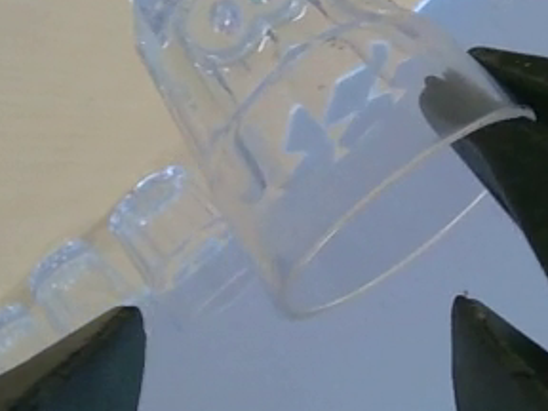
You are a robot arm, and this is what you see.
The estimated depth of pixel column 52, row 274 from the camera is 495 millimetres.
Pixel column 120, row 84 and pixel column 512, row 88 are 269 millimetres apart.
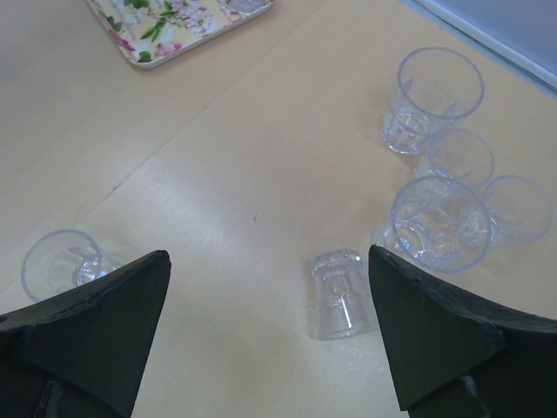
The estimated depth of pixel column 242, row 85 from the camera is 423 millimetres.
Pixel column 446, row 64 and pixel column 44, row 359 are 403 millimetres apart.
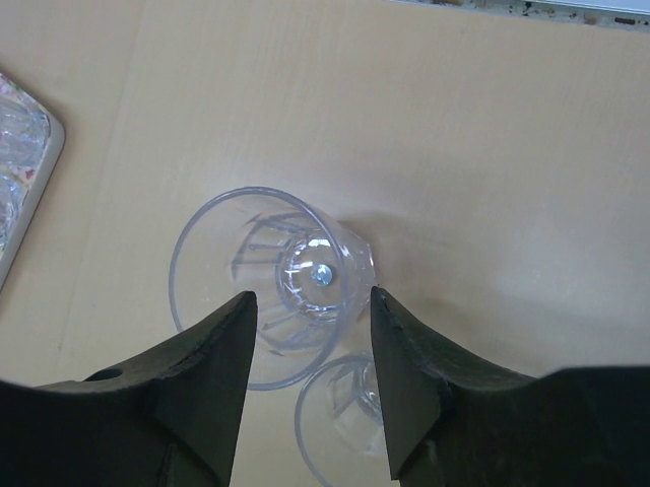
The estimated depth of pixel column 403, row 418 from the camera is 85 millimetres.
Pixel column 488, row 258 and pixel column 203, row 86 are 217 millimetres apart.
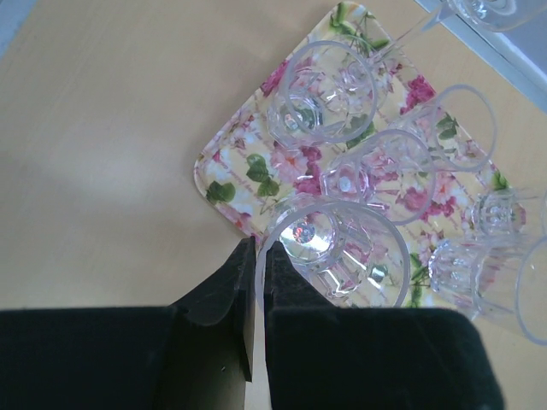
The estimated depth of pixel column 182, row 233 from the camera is 248 millimetres.
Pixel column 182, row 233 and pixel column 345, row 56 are 202 millimetres apart.
